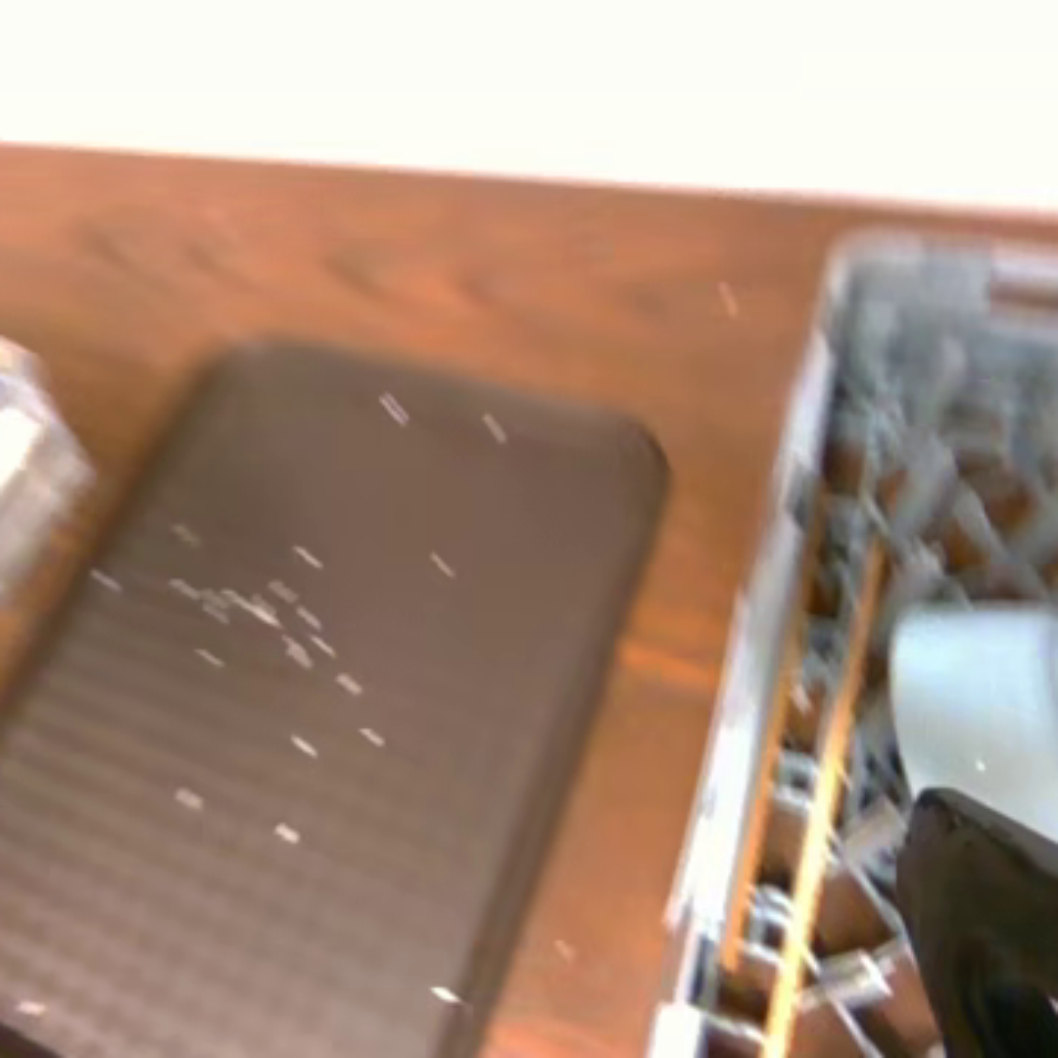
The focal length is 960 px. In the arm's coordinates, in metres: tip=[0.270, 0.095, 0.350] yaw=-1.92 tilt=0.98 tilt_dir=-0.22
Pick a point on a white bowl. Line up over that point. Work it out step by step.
White bowl: pixel (1018, 736)
Going straight down, the gripper lands at: (579, 1037)
Offset right in the image ≈ 0.156 m
Offset up in the image ≈ 0.083 m
Image right, in the arm's axes = (cos(yaw), sin(yaw)) = (cos(-1.92), sin(-1.92)) = (-0.342, -0.940)
Image up, in the arm's axes = (-sin(yaw), cos(yaw)) = (0.940, -0.342)
Move = offset right · image right + offset up · image up = 0.156 · (-0.342, -0.940) + 0.083 · (0.940, -0.342) = (0.025, -0.175) m
Goal = tip + move = (0.270, 0.095) + (0.025, -0.175) = (0.295, -0.080) m
Length of the move = √(0.025² + (-0.175)²) = 0.177 m
Lined up before the move (within 0.02 m)? 0.177 ≥ 0.02, so no
